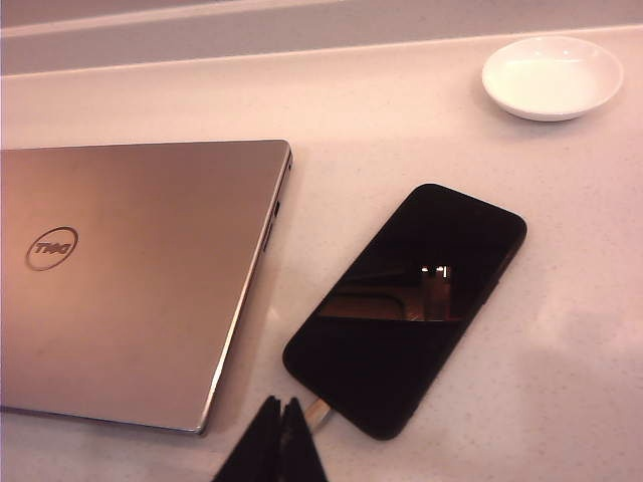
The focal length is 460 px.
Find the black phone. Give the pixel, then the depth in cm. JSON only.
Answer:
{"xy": [408, 306], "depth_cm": 27.0}

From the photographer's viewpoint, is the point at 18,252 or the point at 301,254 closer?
the point at 301,254

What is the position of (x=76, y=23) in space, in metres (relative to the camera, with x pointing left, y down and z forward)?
(0.281, -0.242, 0.513)

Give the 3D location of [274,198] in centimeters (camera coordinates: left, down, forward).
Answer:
(3.8, -3.0, 33.2)

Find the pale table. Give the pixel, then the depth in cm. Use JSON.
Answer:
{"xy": [572, 331], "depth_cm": 25.5}

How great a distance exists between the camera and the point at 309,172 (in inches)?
14.62

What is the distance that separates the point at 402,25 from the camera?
0.446 meters

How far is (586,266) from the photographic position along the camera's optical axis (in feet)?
0.908

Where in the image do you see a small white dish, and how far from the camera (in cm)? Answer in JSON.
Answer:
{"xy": [552, 75], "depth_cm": 38.0}

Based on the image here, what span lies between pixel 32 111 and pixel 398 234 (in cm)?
45.5

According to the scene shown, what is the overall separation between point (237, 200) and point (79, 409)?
164 mm

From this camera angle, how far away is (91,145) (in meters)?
0.452

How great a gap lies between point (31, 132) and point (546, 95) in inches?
19.90

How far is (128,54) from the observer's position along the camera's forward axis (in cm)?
52.5

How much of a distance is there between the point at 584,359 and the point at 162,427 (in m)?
0.226

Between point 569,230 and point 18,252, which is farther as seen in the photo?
point 18,252

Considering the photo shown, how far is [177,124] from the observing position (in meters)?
0.448

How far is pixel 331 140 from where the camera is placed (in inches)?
15.41

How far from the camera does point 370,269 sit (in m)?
0.291

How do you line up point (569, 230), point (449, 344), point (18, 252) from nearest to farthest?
1. point (449, 344)
2. point (569, 230)
3. point (18, 252)
